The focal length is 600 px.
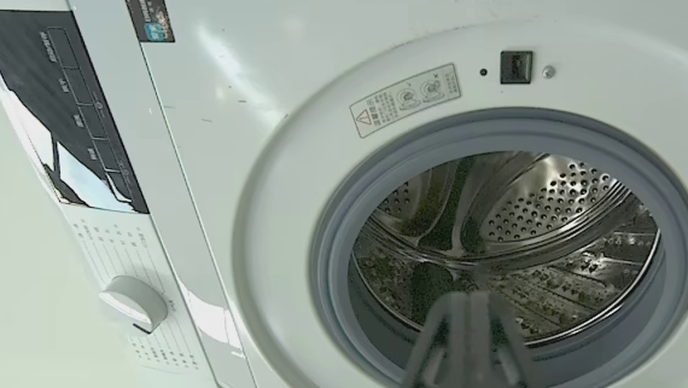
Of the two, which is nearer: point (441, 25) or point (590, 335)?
point (441, 25)

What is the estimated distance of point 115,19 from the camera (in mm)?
422

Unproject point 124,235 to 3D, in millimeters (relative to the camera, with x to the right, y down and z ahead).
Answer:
(-173, 35, 519)

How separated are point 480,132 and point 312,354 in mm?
276

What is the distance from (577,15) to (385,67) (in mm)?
127

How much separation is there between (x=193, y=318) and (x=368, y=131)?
24.2 cm

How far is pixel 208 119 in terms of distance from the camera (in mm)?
446

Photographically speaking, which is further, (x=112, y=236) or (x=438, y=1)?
(x=112, y=236)

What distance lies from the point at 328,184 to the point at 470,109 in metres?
0.122

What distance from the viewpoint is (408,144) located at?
0.448 metres

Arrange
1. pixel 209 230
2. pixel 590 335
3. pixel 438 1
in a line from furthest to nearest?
pixel 590 335 > pixel 209 230 > pixel 438 1

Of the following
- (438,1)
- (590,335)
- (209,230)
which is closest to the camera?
(438,1)

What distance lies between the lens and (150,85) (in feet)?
1.446

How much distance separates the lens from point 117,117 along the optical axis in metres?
0.460

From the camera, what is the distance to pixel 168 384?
0.614 meters

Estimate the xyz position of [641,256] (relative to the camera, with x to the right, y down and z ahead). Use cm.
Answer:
(28.0, 5.6, 52.6)

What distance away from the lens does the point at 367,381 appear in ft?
1.938

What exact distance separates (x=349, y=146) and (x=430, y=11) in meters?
0.116

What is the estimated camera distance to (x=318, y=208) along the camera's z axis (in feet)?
1.591

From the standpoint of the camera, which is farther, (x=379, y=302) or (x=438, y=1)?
(x=379, y=302)

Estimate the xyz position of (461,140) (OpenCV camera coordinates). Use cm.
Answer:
(8.6, -4.0, 44.1)

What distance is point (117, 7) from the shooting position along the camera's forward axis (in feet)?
1.368

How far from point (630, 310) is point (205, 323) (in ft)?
1.328
